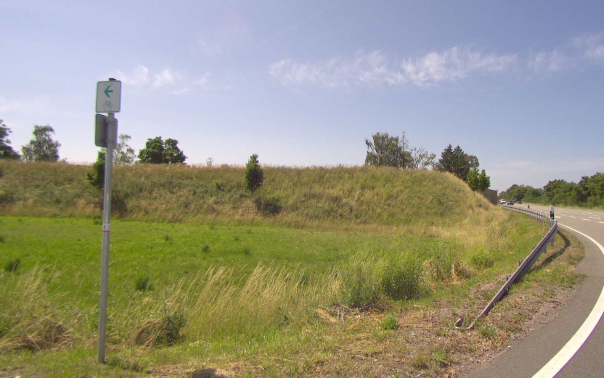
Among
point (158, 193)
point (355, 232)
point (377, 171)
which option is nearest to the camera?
point (355, 232)

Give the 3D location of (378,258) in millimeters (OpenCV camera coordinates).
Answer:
(3976, 3474, 19522)

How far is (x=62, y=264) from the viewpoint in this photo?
1582 centimetres

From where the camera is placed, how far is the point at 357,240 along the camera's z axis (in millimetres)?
27573

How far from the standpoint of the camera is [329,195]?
4207 cm

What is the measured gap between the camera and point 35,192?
42.4m

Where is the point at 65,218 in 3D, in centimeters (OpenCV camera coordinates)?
(-2297, 278, 3778)

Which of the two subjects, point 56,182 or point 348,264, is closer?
point 348,264

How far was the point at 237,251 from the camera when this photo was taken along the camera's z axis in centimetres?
1997

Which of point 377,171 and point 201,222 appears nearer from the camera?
point 201,222

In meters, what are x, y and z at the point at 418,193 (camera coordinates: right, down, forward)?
(13.82, 0.51, 44.35)

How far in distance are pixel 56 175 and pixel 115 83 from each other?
163 feet

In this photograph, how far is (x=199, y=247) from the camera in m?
21.0

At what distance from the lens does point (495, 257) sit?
10717 millimetres

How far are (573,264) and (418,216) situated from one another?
32.7 m

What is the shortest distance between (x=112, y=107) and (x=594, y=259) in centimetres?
1051

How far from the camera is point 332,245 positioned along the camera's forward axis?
2365cm

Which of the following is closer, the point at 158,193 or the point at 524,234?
the point at 524,234

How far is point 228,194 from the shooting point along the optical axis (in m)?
42.4

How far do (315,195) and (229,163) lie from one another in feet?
39.9

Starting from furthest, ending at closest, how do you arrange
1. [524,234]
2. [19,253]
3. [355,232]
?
[355,232]
[524,234]
[19,253]

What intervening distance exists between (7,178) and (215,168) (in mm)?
23278

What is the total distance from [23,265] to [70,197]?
29.3m
